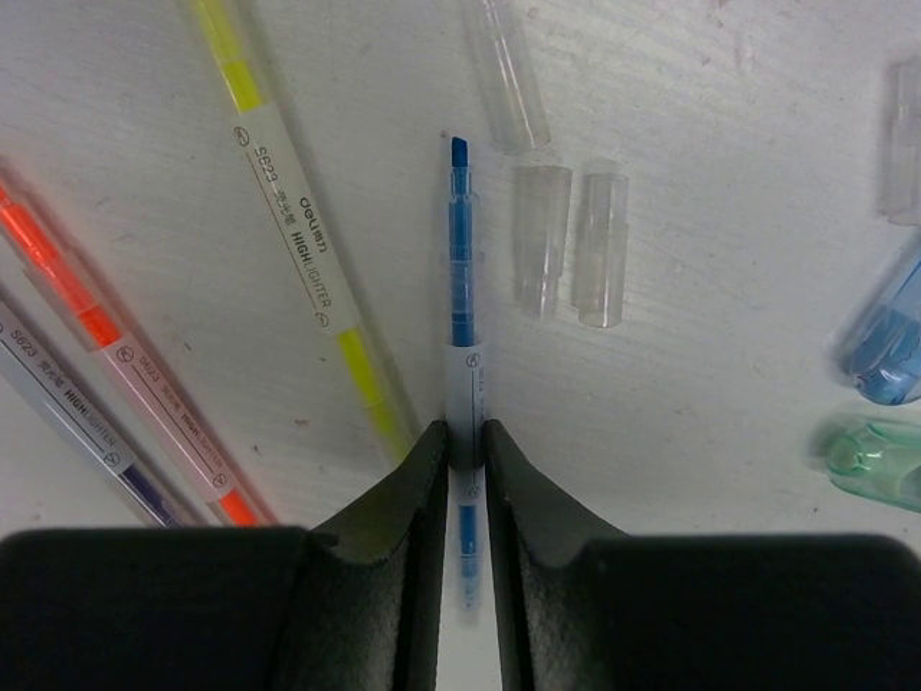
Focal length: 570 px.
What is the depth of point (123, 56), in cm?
10.6
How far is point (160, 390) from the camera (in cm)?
13.6
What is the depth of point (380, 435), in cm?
14.7
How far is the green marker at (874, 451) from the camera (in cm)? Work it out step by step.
Physical size ≈ 2.2 cm
Edges: (868, 499), (879, 419)
Size in pixels = √((879 - 868)² + (499 - 419)²) = 81 px
Distance = focal length · physical size / size in pixels = 570 · 2.2 / 81 = 15.5 cm
